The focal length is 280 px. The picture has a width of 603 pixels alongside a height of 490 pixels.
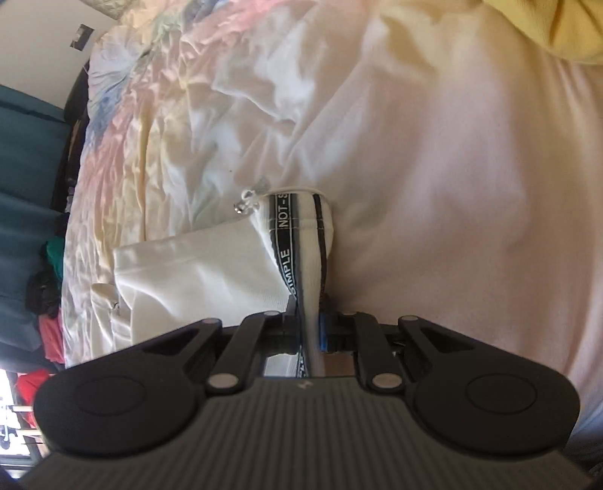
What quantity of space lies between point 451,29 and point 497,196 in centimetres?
11.8

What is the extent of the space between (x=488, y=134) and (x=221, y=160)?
198 millimetres

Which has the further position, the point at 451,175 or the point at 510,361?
the point at 451,175

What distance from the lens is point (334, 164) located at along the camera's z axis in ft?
0.53

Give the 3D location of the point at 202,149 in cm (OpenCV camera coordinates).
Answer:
(-9.9, -8.3, 24.5)

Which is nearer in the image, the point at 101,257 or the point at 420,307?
the point at 420,307

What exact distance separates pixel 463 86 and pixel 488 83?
0.61 inches

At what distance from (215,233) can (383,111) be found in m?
0.12

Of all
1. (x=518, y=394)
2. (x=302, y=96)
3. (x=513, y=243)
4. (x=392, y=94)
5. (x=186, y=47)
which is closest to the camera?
(x=518, y=394)

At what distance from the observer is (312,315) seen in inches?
4.40

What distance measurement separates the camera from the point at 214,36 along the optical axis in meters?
0.29

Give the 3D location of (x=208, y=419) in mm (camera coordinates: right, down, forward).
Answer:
(-20, 37, 46)

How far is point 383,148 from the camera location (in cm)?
14.6

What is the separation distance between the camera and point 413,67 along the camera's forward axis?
0.463 feet

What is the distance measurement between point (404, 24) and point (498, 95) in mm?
89

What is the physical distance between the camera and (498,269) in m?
0.10

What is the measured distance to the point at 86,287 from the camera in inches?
15.94

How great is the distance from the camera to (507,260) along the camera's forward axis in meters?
0.10

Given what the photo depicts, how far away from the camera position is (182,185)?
0.26 metres

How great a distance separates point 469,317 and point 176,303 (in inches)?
6.87

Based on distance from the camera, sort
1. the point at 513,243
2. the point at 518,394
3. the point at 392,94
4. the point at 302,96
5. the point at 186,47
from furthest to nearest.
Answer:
the point at 186,47, the point at 302,96, the point at 392,94, the point at 513,243, the point at 518,394

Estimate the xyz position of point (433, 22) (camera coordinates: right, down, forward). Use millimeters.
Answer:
(86, -146, 136)

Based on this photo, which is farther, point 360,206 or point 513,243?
point 360,206
